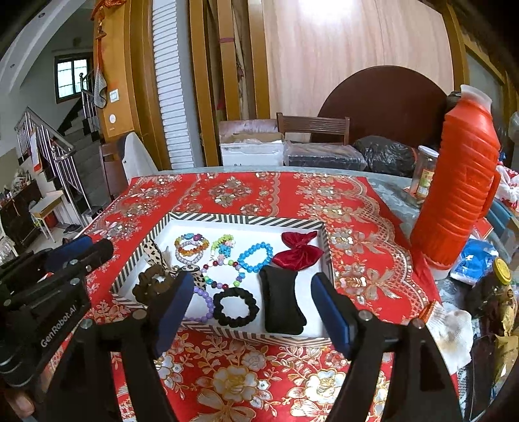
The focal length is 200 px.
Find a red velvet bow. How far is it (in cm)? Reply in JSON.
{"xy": [297, 250], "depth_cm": 32.2}
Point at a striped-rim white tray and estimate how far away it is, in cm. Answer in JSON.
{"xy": [247, 220], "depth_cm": 38.8}
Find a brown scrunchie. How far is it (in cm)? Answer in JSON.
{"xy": [152, 286], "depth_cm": 26.5}
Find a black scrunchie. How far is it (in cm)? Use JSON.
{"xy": [235, 307], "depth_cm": 26.5}
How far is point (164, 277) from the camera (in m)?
0.30
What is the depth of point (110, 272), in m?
0.32
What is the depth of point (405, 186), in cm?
55.7
